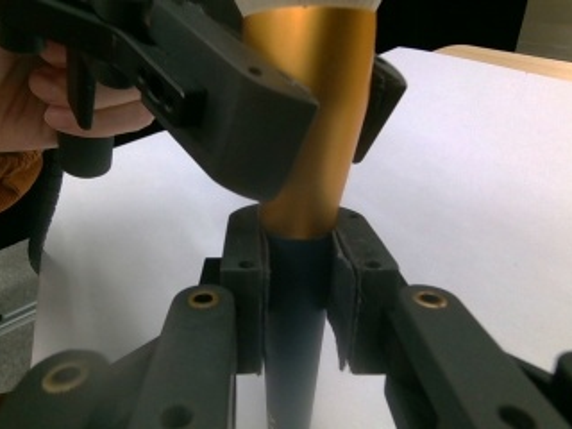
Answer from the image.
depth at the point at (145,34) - 8 centimetres
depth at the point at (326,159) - 8 centimetres
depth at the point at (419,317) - 7 centimetres
